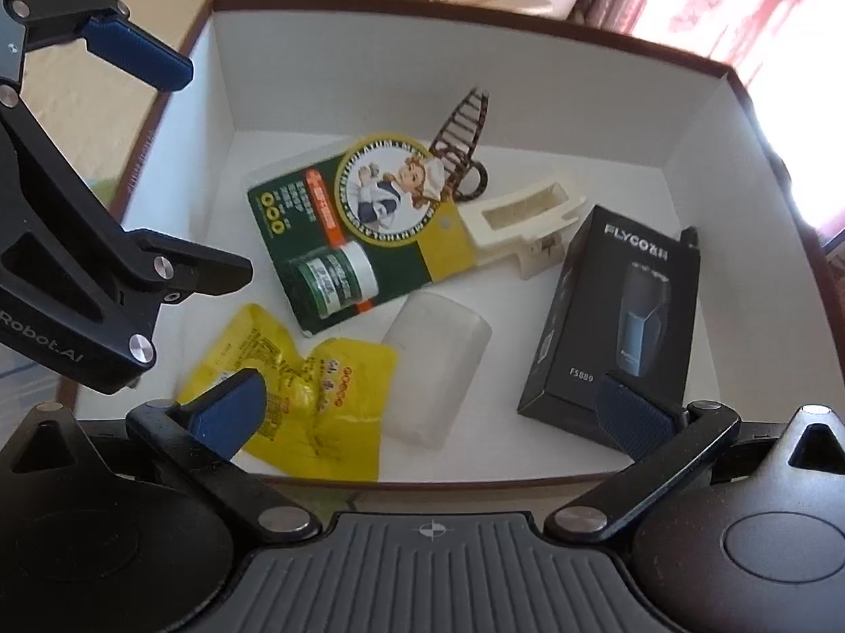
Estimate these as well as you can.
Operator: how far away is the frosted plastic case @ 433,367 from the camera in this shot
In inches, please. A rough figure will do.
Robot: I'd say 10 inches.
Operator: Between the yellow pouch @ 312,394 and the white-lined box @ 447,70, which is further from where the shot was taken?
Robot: The white-lined box, by depth.
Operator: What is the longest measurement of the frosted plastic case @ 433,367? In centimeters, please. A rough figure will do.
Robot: 8 centimeters.
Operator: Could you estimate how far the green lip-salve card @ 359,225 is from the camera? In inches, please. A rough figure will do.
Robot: I'd estimate 11 inches.
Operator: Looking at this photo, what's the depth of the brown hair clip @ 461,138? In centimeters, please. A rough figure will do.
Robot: It's roughly 29 centimeters from the lens.
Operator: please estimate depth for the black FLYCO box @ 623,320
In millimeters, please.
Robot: I'd estimate 257 millimeters.
